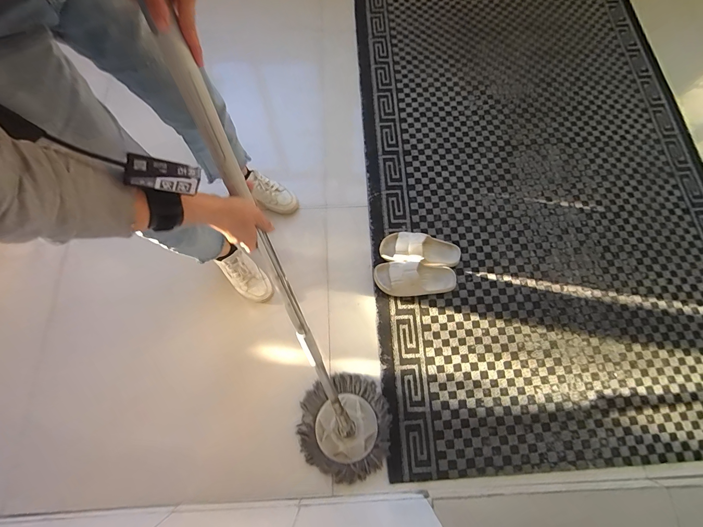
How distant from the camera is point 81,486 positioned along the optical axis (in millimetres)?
886

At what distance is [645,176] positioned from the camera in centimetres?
112.3

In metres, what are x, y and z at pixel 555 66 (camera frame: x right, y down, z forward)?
(0.781, -0.751, 1.237)

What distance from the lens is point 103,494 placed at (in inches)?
34.41

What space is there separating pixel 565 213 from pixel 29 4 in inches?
49.96

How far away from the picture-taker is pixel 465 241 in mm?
1022

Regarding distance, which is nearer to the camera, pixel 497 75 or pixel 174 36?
pixel 174 36

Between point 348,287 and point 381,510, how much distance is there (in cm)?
56.5

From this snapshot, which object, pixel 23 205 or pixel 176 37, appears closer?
pixel 23 205

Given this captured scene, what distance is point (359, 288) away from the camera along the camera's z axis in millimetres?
975

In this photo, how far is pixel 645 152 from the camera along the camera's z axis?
3.756 feet

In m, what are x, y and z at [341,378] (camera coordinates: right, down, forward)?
(-0.026, 0.312, 0.880)

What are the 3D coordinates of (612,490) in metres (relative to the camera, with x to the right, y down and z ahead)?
(0.660, 0.575, 0.819)

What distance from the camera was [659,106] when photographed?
121.7cm

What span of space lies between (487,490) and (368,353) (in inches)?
17.11

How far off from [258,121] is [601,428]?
200.7cm

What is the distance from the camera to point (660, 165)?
113.0cm

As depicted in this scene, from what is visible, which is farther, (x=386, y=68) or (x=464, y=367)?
(x=386, y=68)

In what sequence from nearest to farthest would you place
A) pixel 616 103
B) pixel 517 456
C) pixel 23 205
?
pixel 23 205 → pixel 517 456 → pixel 616 103

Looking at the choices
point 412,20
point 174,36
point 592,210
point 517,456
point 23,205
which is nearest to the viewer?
point 23,205

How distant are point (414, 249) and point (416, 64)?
0.777 metres

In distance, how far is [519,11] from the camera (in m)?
1.284

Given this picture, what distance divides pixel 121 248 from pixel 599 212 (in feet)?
5.988
